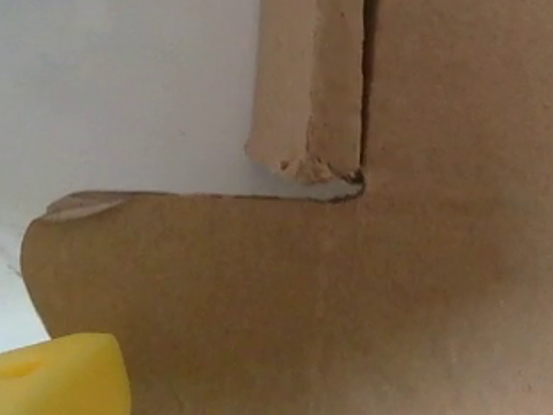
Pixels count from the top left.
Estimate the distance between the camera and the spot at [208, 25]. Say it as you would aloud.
Fourteen centimetres.
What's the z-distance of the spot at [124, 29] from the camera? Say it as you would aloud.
Thirteen centimetres.
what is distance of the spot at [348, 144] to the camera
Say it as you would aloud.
Eleven centimetres.
